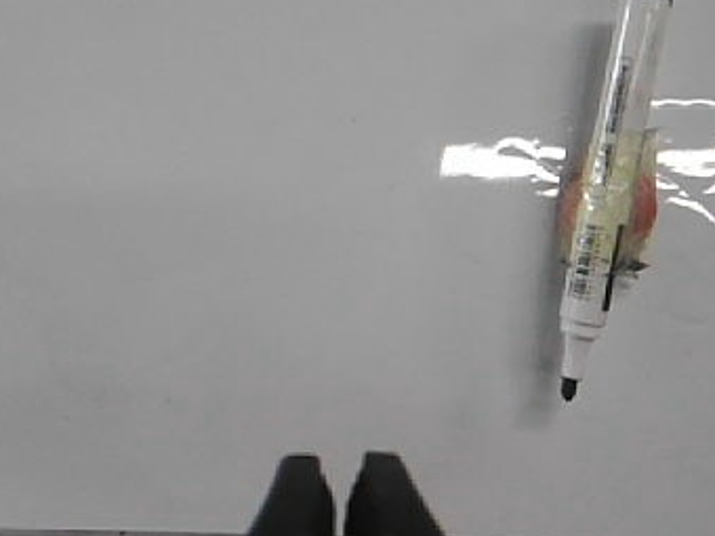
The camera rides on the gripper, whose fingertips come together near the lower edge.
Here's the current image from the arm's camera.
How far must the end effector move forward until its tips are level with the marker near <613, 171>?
206 millimeters

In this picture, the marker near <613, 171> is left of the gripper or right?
right

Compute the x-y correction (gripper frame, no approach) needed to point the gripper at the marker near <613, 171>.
right by 87 millimeters and down by 21 millimeters

